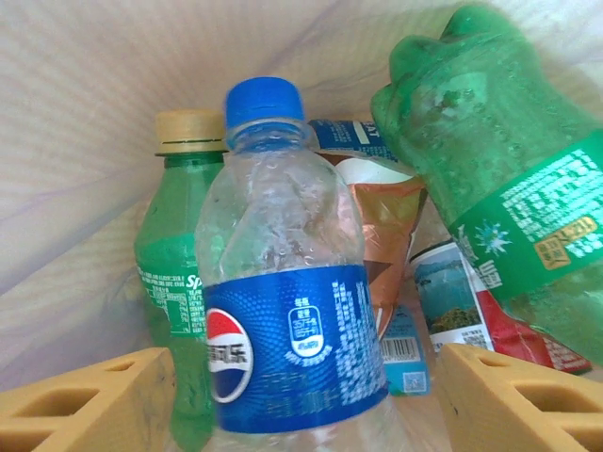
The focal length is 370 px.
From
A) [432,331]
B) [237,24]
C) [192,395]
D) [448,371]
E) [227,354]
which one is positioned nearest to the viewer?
[448,371]

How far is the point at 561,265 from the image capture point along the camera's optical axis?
10.9 centimetres

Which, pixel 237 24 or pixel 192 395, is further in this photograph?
pixel 192 395

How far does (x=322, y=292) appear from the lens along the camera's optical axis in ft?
0.35

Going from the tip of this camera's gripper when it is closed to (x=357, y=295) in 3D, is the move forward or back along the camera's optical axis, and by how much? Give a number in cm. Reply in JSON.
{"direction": "forward", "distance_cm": 2.1}

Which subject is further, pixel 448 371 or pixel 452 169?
pixel 452 169

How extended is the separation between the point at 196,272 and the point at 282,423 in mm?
69

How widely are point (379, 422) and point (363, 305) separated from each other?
0.109 ft

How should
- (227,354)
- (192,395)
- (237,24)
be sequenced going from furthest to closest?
(192,395) > (237,24) > (227,354)

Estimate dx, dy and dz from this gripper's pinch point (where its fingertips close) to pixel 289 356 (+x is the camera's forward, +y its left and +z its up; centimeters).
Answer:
(0.7, 0.4, -0.1)

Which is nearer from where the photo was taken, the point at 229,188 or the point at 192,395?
the point at 229,188

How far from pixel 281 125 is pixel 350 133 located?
0.06 metres

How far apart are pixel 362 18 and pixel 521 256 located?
100 mm

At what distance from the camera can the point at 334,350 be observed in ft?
0.34

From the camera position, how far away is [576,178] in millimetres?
107

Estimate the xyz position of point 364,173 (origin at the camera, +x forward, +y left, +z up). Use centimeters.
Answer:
(15.3, -2.7, 2.2)

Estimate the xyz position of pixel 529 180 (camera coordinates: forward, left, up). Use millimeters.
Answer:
(113, -71, 14)

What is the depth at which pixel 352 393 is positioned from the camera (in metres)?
0.10

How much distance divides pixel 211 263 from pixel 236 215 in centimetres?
1.7

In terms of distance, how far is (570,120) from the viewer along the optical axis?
115mm

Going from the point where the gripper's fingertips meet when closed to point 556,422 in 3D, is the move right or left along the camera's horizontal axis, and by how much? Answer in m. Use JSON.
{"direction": "right", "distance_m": 0.038}

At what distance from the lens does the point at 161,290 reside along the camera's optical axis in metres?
0.15

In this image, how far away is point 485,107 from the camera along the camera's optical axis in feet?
0.41

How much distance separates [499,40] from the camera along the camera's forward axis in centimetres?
12.7

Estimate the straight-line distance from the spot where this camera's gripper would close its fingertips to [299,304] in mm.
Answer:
16

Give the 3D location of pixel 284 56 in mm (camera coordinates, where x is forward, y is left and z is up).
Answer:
(154, 6, 71)

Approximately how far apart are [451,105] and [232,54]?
8.6 centimetres
